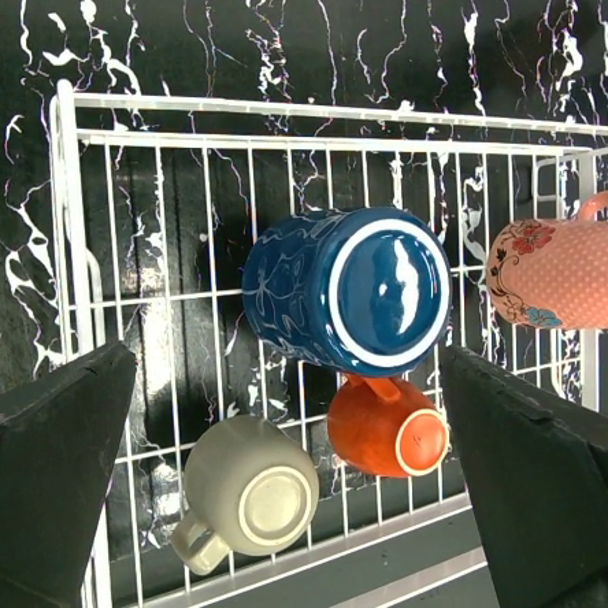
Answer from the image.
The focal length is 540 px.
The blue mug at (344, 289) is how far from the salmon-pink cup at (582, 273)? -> about 17.9 cm
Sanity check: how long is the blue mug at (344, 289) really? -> about 11.4 cm
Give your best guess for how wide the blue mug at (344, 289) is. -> about 7.4 cm
